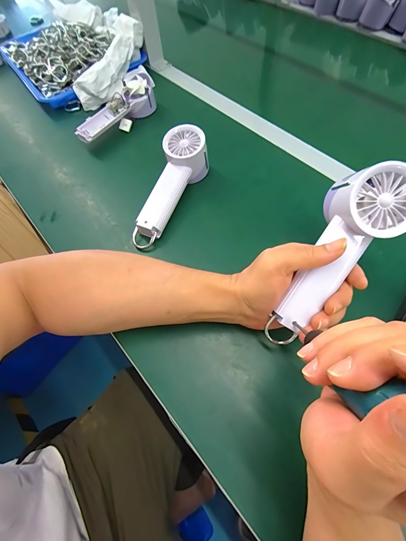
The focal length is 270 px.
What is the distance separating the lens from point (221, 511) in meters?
0.834

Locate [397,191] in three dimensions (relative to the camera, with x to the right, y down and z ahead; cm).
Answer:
(16.8, -6.9, 23.1)

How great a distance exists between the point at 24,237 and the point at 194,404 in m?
0.426

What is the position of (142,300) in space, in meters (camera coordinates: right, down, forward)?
(-0.064, 0.032, 0.281)

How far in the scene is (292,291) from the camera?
0.865 feet

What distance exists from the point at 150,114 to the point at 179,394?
51.2 cm

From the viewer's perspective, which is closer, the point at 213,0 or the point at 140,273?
the point at 140,273

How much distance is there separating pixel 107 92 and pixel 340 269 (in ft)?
1.876

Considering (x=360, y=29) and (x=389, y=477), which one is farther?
(x=360, y=29)

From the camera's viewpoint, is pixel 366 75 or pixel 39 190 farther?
pixel 366 75

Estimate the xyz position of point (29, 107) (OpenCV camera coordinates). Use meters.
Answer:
(-0.371, -0.348, 0.571)

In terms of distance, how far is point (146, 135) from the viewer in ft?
1.718

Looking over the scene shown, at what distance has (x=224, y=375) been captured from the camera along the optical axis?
30.0cm

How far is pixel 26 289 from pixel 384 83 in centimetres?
97.7

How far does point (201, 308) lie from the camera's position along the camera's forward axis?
284mm

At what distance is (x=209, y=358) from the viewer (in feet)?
1.016

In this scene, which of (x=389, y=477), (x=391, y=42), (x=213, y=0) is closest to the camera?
(x=389, y=477)

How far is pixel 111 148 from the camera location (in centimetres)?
51.7

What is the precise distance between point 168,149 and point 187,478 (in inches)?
29.48

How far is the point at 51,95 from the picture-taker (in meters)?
0.584

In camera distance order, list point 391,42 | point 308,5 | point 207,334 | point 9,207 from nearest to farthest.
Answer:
1. point 207,334
2. point 9,207
3. point 391,42
4. point 308,5

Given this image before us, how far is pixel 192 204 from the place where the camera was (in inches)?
16.24

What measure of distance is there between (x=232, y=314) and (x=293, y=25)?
95.1cm
